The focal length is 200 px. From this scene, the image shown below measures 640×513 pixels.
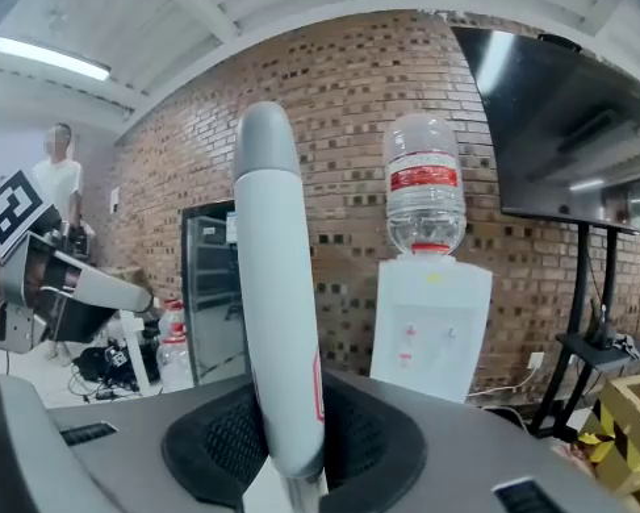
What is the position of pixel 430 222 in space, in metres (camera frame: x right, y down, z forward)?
(0.316, -0.096, 0.536)

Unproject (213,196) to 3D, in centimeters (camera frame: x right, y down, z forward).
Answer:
(-71.6, -41.5, 121.3)

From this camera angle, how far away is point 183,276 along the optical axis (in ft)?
2.45

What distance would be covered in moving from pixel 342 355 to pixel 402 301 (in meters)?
0.65

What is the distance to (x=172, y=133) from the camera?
4.442 feet

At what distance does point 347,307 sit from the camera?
3.224ft

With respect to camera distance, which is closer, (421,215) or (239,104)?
(421,215)

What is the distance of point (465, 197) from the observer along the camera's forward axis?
804 millimetres

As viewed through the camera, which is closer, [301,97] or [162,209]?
[301,97]

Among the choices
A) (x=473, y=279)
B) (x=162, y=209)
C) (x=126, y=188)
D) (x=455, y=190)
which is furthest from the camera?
(x=126, y=188)

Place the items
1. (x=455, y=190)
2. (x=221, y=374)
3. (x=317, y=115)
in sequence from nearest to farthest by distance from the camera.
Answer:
(x=455, y=190) → (x=221, y=374) → (x=317, y=115)

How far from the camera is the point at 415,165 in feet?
1.73

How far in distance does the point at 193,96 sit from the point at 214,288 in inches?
70.19

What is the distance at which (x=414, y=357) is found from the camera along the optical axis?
0.51 m

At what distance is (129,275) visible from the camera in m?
1.33

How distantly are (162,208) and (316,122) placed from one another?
4.745 feet

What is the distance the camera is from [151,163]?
1.46 metres

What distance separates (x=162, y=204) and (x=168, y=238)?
0.33 m

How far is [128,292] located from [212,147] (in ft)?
4.76

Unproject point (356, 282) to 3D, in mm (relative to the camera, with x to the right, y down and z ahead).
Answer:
(181, 125, 965)

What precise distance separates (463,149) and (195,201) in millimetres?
1668

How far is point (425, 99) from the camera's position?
32.24 inches

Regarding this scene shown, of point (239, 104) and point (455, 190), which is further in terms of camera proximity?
point (239, 104)
